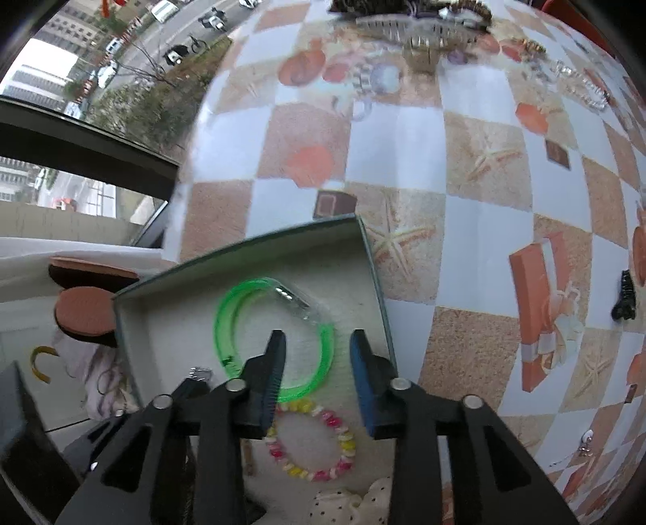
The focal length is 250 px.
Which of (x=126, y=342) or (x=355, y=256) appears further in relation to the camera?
(x=126, y=342)

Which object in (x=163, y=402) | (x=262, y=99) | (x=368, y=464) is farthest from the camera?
(x=262, y=99)

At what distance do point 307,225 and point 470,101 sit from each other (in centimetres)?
15.0

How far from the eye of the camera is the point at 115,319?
0.157 meters

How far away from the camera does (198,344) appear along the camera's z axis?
0.168 m

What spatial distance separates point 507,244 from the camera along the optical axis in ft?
0.373

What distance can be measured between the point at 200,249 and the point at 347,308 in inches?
4.56

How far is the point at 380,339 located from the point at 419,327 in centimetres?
2.4

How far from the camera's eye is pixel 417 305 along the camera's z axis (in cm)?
13.1

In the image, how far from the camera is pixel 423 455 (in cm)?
4.7

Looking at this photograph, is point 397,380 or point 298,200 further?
point 298,200

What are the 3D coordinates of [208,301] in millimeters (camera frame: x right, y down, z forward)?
(-78, 18, 165)

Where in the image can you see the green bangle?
[323,347]

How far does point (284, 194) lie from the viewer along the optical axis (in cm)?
15.3

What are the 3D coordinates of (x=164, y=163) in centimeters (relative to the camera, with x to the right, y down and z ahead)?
(-41.5, -30.6, 53.7)

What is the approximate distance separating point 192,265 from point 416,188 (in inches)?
5.49

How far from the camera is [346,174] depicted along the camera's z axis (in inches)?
5.62

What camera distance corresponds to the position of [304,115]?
15.1cm
